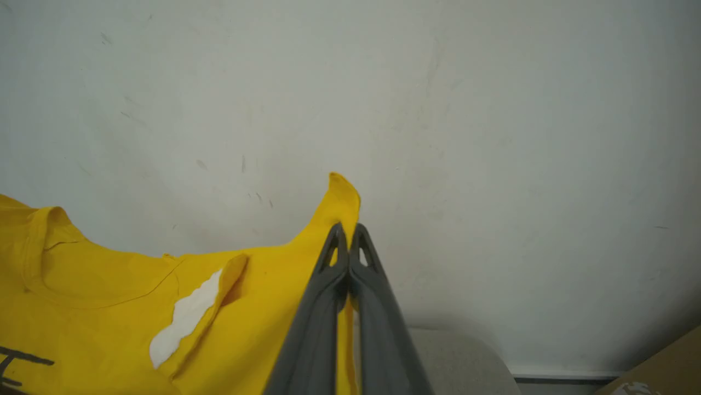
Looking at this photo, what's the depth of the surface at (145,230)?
Maybe 45.5 centimeters.

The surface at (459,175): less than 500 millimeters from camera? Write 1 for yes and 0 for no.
1

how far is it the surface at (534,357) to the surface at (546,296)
Close to 22.3 centimeters.

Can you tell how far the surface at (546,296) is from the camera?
It's about 49.5 centimeters away.

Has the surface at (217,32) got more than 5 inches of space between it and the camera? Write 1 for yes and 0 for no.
1

